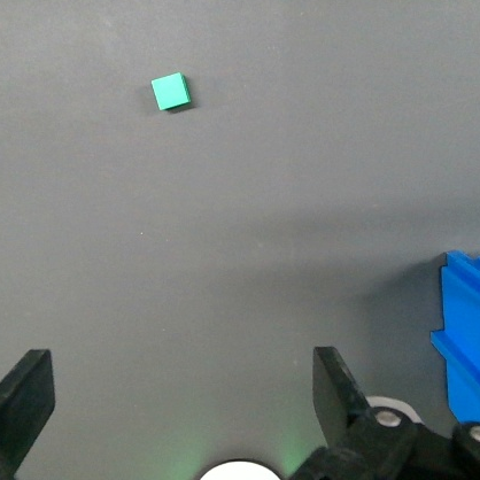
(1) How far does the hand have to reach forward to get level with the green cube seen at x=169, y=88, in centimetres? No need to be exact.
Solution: 37
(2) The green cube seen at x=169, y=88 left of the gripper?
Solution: Yes
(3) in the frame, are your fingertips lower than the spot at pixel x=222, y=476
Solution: No
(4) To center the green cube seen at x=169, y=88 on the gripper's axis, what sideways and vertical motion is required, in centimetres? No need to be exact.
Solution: left 4 / up 17
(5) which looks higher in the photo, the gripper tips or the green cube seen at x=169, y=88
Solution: The green cube seen at x=169, y=88
